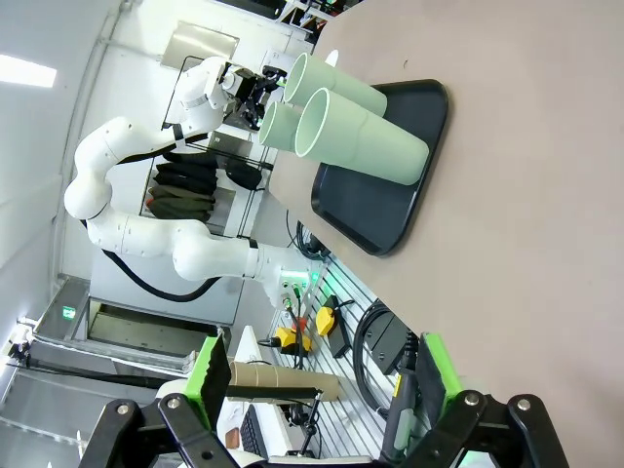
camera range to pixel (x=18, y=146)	7.3 ft.
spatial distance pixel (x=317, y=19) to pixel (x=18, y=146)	9.9 ft.
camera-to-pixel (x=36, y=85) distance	6.7 ft.
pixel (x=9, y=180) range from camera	7.2 ft.
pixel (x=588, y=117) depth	0.8 ft.
